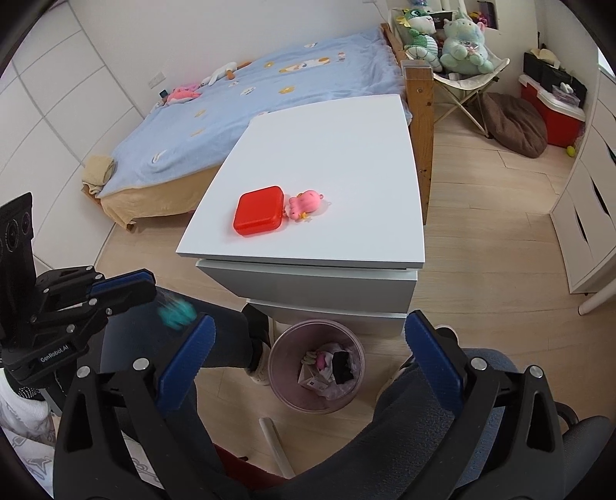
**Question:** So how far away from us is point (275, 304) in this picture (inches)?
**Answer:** 19.1

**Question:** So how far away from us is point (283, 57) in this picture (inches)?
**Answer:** 44.4

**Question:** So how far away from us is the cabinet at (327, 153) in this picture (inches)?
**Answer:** 13.3

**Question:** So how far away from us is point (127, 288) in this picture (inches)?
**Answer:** 5.0

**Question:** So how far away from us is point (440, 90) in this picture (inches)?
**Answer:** 34.1

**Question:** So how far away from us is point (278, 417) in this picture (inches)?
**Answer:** 22.7

